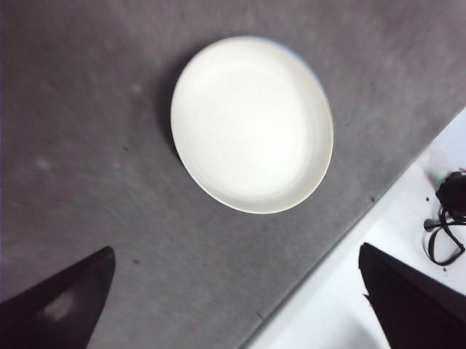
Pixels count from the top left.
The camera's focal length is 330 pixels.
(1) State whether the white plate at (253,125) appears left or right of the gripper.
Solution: Right
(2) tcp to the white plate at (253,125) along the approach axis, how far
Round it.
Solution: 29 cm
